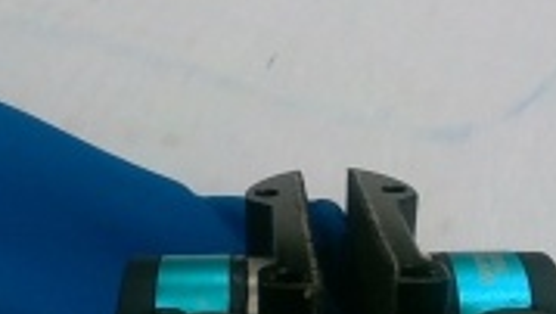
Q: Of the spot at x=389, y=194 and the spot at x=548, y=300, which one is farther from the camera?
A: The spot at x=389, y=194 is farther.
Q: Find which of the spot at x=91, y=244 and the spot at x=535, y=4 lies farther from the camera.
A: The spot at x=535, y=4 is further.
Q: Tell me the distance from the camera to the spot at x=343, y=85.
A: Looks like 194 millimeters.
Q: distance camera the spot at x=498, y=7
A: 205 millimeters or so.
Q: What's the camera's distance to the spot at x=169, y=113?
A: About 197 millimeters.
